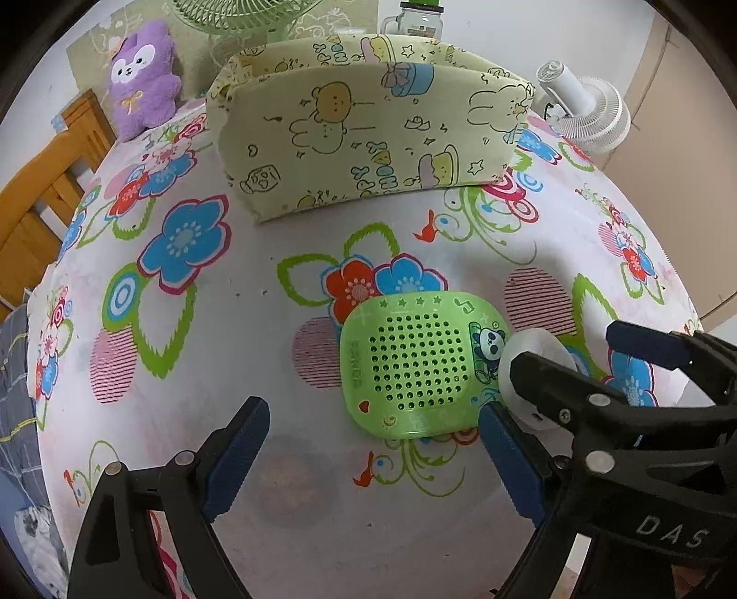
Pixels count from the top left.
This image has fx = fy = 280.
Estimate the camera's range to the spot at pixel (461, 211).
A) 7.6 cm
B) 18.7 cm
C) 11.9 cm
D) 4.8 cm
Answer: B
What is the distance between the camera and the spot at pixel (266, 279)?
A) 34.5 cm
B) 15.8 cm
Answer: B
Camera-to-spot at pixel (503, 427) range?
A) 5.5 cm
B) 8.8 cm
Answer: B
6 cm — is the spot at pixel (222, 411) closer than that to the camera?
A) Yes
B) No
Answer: B
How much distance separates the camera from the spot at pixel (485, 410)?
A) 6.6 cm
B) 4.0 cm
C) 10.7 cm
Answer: C
